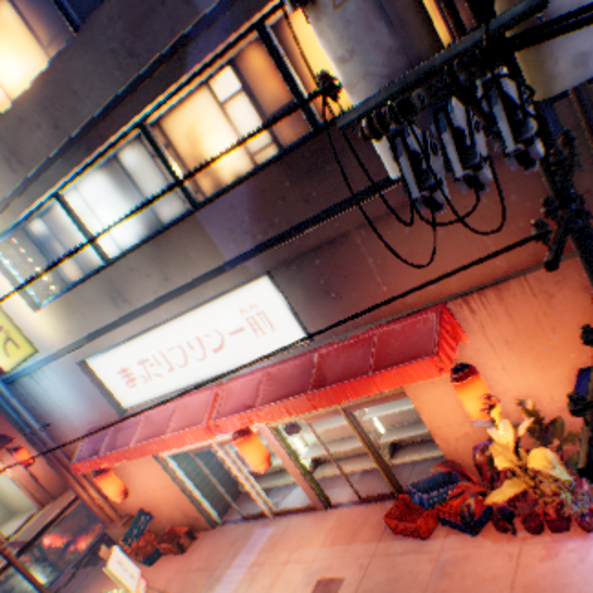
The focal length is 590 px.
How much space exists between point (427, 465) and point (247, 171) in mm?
6898

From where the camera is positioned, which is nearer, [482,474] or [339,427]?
[482,474]

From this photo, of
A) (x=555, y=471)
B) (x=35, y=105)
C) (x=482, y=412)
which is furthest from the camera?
(x=35, y=105)

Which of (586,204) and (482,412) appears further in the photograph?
(482,412)

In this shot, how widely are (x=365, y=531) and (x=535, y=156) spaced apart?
9708mm

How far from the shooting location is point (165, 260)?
11.2m

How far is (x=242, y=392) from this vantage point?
11.3 meters

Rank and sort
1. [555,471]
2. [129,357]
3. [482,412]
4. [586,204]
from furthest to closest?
[129,357] > [482,412] > [555,471] > [586,204]

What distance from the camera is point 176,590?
13463 mm

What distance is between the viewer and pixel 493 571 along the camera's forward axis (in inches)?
329

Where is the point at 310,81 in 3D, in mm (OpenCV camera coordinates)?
(282, -3204, 9317)

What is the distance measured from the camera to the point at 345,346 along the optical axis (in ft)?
32.0

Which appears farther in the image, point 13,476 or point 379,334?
point 13,476

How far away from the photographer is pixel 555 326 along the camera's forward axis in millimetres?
8016

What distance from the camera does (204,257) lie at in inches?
420

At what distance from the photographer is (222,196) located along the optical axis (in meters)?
9.84

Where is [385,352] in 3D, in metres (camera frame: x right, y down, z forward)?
(1.42, 0.90, 8.99)

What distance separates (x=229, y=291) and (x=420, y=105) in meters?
8.33

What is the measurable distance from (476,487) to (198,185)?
7.26m

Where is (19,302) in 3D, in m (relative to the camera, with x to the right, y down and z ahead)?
(-5.99, 0.25, 13.97)

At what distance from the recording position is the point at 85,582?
16777mm

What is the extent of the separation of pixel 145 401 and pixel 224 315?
3.95m

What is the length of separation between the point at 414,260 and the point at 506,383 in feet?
7.97
